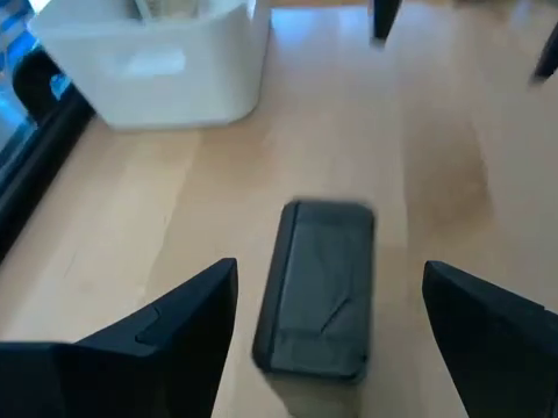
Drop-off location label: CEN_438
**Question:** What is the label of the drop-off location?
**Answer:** CEN_438

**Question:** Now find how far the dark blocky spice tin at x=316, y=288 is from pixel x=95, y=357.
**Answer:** About 7.5 centimetres.

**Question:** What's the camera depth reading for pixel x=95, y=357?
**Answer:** 4.3 centimetres.

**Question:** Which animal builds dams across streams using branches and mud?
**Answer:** The beaver

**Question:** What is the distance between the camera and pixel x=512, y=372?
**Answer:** I'd say 6.7 centimetres.

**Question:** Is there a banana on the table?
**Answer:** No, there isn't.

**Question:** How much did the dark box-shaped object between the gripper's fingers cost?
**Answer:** I can't tell its price from a photo.

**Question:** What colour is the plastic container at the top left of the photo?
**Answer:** The container is white.

